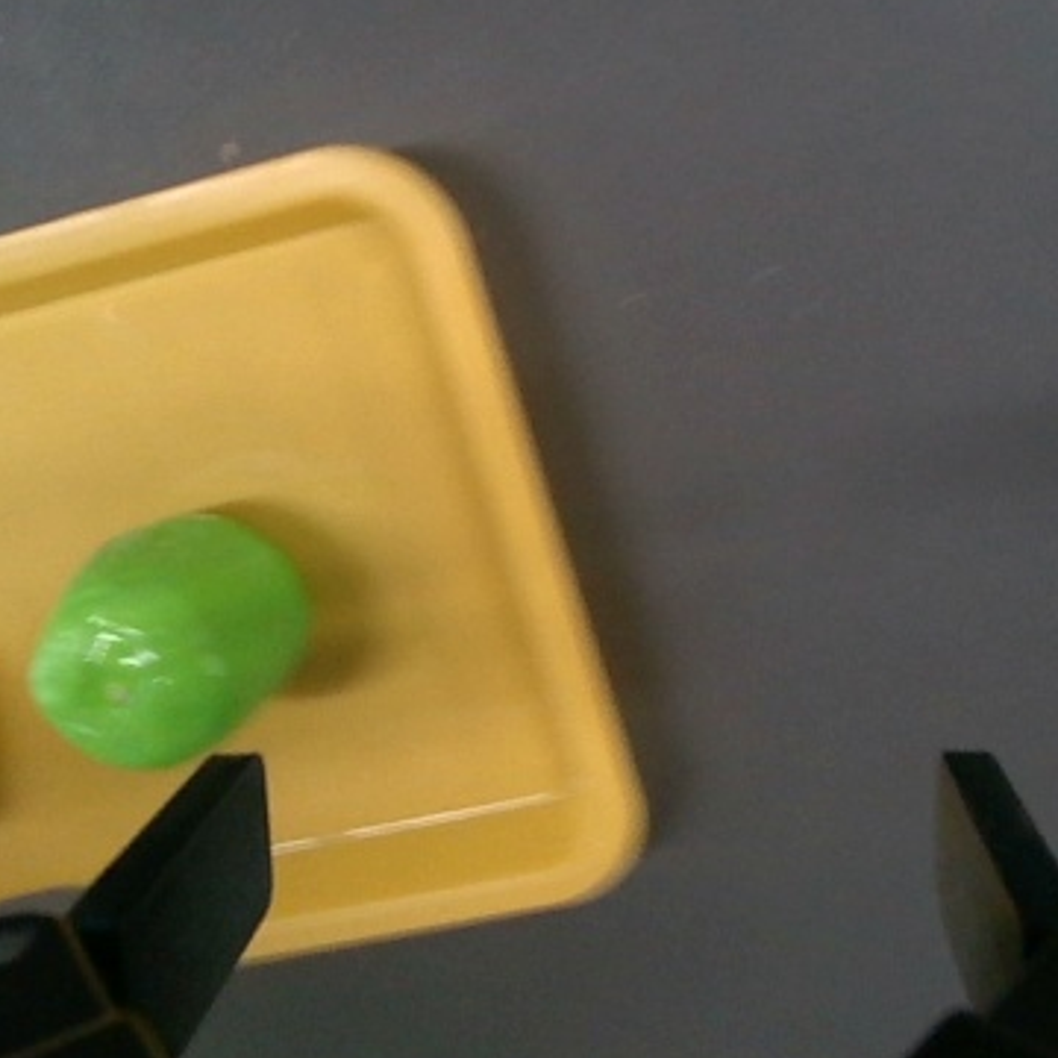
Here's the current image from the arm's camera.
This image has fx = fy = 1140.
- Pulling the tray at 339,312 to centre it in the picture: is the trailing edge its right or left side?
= left
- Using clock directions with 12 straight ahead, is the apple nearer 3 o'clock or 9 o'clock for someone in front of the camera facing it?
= 3 o'clock
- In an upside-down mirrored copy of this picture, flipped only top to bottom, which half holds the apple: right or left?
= left
